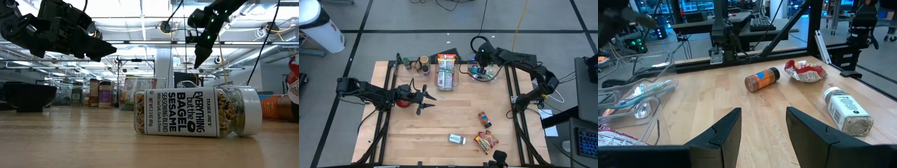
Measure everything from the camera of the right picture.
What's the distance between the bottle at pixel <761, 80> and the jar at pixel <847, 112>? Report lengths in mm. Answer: 217 mm or so.
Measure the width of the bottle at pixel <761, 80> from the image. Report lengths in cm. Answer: Something like 4.4 cm.
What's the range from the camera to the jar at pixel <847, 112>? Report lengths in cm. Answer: Its depth is about 26.7 cm.
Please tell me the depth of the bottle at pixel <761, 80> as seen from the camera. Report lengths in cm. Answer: It's 41.9 cm away.
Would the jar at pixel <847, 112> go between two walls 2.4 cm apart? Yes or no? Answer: No
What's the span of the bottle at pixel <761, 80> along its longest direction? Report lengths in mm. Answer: That's around 109 mm.
